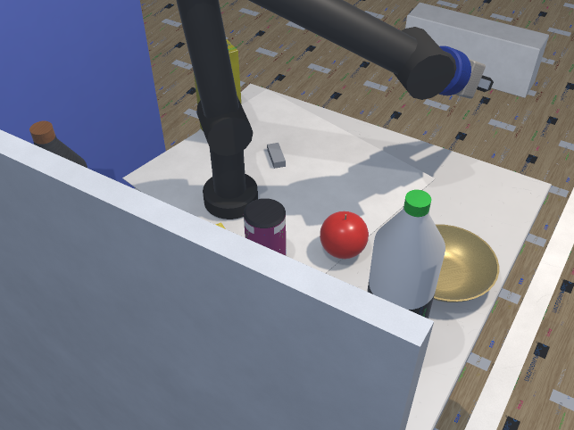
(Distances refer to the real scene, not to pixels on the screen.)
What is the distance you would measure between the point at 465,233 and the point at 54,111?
2.926ft

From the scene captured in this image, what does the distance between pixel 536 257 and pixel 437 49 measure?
1564 mm

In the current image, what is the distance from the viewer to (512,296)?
7.294ft

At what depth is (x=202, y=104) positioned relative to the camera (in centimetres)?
105.9

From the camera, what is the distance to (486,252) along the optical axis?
1098mm

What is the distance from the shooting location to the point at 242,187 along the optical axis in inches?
46.41

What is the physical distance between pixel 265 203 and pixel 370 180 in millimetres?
296

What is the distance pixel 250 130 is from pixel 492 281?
0.45 metres

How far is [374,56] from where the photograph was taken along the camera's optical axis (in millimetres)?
977

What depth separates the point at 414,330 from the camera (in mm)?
373

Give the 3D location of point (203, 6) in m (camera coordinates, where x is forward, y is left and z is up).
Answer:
(0.919, 0.115, 0.286)

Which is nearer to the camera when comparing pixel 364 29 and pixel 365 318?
pixel 365 318

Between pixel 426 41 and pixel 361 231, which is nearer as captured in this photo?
pixel 426 41

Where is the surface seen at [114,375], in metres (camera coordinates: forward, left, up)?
(0.661, 0.174, -0.162)

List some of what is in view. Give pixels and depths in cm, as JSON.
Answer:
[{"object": "block", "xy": [276, 155], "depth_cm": 129.7}]

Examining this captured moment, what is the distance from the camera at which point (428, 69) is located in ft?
3.21

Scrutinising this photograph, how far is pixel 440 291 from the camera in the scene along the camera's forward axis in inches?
42.23

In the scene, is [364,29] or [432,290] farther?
[364,29]
